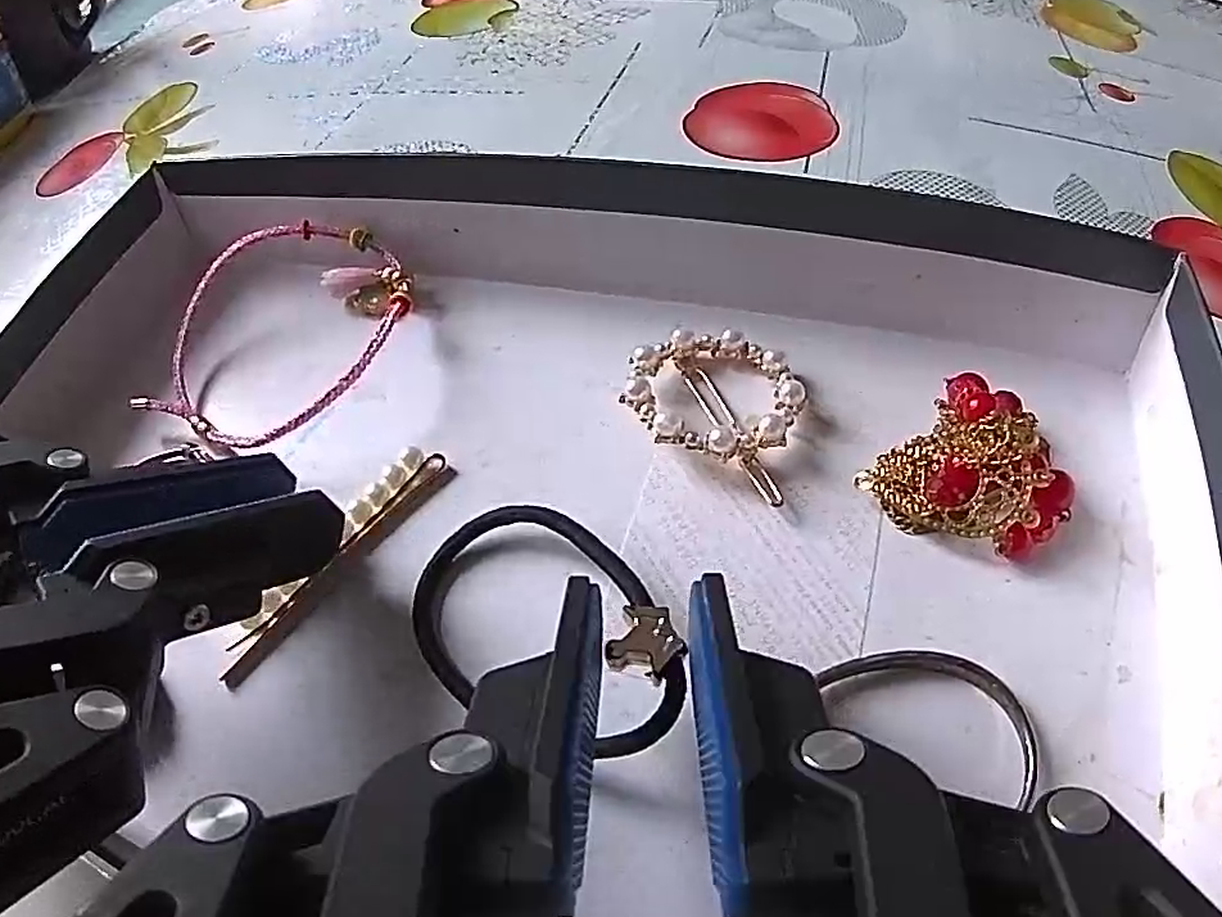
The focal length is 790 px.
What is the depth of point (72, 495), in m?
0.110
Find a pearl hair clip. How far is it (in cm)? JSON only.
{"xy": [736, 442], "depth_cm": 16.1}
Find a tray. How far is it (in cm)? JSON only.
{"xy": [1135, 638], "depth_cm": 13.2}
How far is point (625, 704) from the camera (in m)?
0.136
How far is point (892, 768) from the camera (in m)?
0.074
